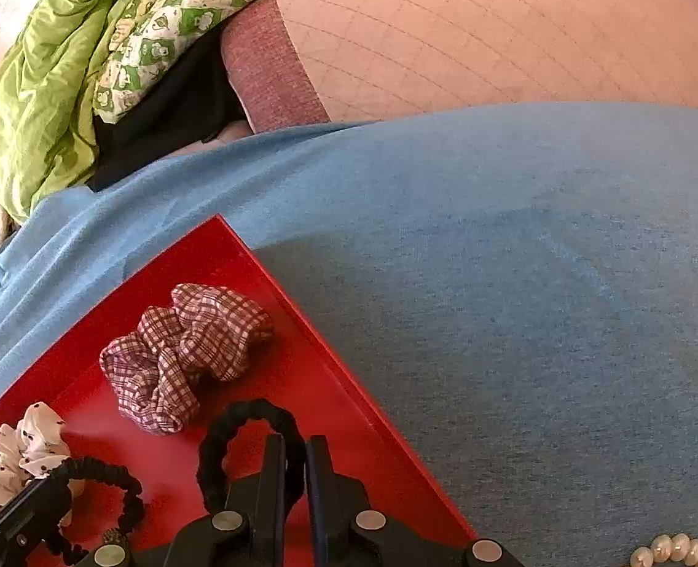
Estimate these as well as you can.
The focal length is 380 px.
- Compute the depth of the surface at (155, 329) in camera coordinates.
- 169 mm.
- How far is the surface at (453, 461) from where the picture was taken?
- 123 mm.
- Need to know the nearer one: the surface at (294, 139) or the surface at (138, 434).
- The surface at (138, 434).
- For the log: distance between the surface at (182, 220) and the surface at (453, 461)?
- 271 mm.
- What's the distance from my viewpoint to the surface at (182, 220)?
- 292 mm.
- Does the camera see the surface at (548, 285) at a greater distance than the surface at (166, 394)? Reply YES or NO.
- YES.
